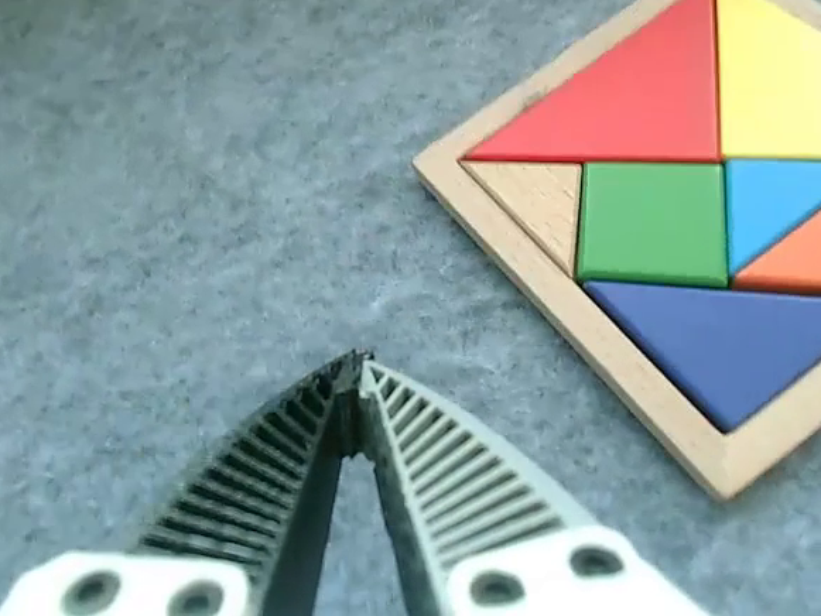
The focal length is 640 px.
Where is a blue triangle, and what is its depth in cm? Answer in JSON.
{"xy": [729, 348], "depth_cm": 15.1}
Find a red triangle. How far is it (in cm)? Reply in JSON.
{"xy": [642, 103], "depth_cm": 18.1}
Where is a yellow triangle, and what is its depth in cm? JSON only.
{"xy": [780, 65], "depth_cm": 17.6}
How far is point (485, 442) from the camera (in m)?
0.100
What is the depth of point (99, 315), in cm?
20.3
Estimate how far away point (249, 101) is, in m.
0.227
